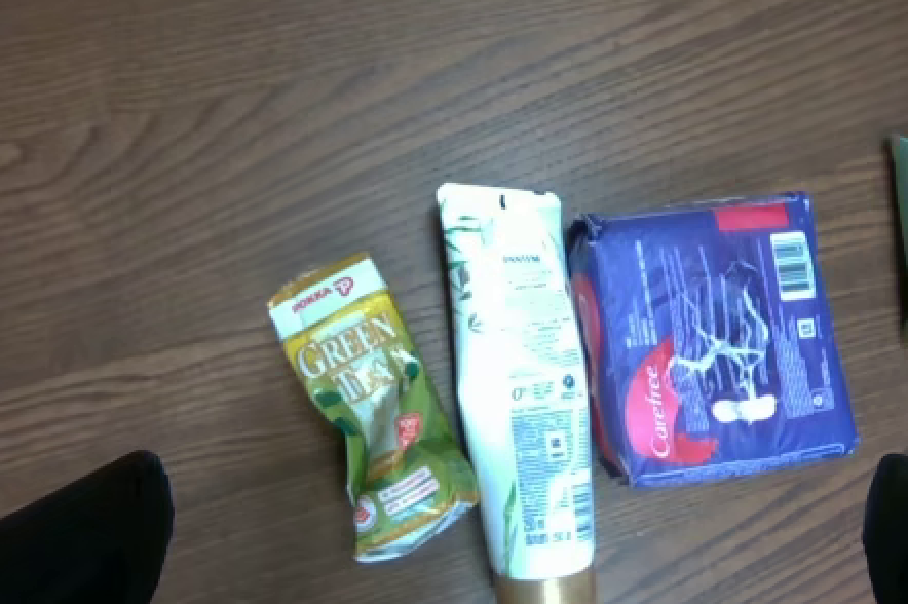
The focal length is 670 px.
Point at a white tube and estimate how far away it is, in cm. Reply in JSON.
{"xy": [520, 374], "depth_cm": 31.7}
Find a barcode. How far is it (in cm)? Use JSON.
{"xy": [796, 274], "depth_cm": 31.9}
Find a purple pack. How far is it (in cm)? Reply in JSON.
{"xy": [722, 403], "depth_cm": 30.7}
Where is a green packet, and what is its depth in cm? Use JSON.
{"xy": [411, 487], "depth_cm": 28.1}
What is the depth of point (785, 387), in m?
0.311
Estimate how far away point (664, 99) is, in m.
0.387
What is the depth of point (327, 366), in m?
0.299
